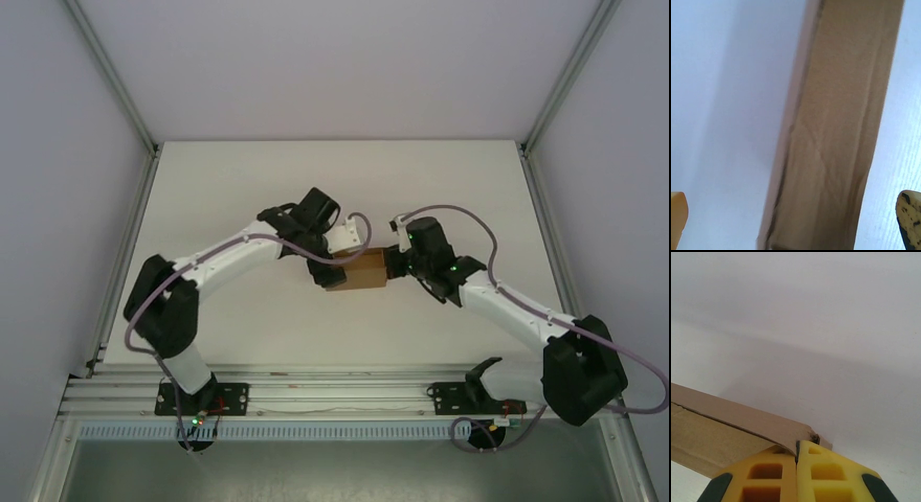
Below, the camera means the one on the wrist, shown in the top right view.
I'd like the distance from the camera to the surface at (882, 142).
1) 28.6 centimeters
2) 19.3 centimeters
2) 19.3 centimeters

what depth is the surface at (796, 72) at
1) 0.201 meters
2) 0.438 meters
1) 0.201 meters

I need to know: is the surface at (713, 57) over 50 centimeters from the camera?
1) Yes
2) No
2) No

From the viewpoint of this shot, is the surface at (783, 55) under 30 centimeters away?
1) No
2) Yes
2) Yes

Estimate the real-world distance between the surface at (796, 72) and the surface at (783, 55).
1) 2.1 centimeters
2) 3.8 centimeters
1) 2.1 centimeters

